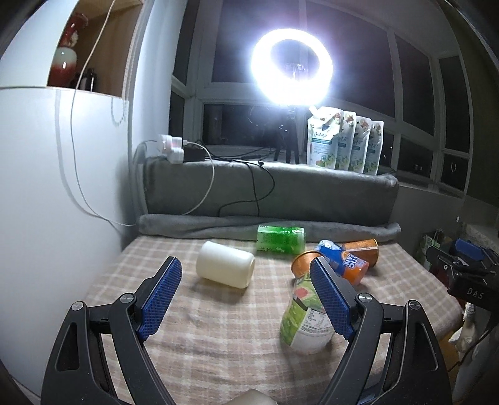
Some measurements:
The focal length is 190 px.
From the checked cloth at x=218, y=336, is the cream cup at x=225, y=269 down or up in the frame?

Up

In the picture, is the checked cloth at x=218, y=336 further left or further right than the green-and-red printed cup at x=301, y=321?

Left

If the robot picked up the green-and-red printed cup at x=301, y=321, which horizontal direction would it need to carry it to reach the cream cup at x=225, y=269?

Left

